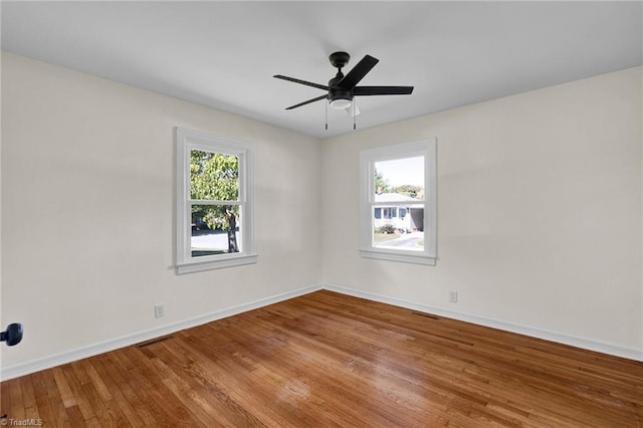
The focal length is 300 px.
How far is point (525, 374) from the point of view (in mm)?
2471

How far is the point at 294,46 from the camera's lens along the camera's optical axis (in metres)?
2.36

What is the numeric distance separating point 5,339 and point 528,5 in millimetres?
3100

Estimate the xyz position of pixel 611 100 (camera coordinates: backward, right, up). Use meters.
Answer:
(-2.83, 2.70, 1.05)

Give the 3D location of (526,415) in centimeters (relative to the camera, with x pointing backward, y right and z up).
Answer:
(-197, 134, -131)

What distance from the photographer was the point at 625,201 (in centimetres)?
277

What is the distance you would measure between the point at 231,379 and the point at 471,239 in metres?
2.99

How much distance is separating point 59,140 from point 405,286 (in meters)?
4.15

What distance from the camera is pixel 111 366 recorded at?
8.50 ft

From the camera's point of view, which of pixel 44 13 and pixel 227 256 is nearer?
pixel 44 13

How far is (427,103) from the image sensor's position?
359 centimetres

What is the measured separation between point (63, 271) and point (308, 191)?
10.8 feet

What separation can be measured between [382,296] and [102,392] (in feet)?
11.0

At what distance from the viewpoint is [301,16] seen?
201cm

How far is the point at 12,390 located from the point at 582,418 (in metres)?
3.97

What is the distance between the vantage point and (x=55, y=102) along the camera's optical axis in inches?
104

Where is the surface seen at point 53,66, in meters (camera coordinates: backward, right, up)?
(-2.63, -2.32, 1.28)

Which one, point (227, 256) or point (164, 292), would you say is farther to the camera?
point (227, 256)

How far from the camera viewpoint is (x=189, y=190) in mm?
3537

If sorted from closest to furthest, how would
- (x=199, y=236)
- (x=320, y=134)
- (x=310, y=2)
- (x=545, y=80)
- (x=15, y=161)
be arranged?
1. (x=310, y=2)
2. (x=15, y=161)
3. (x=545, y=80)
4. (x=199, y=236)
5. (x=320, y=134)

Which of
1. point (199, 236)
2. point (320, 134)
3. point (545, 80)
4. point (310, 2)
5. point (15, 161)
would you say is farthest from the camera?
point (320, 134)

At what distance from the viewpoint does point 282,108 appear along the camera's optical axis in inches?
147

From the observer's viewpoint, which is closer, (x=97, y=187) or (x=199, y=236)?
(x=97, y=187)
